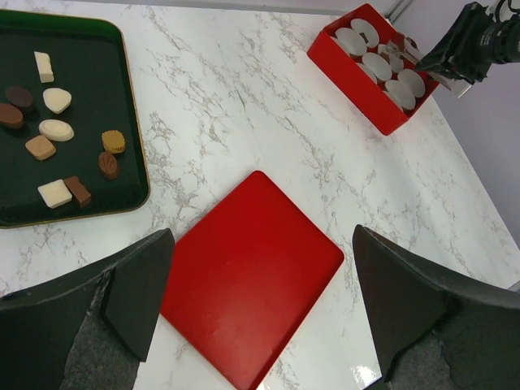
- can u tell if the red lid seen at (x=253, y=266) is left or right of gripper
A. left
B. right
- A
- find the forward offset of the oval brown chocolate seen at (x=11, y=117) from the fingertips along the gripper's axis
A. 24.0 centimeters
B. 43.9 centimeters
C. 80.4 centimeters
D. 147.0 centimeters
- A
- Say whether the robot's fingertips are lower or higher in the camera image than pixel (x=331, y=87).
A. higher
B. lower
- B
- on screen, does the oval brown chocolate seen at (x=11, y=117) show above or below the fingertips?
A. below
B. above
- B
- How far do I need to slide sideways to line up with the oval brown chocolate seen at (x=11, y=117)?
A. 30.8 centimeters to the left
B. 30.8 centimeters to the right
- A
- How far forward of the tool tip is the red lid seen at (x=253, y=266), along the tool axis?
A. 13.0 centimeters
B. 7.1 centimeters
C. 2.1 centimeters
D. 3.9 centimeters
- A
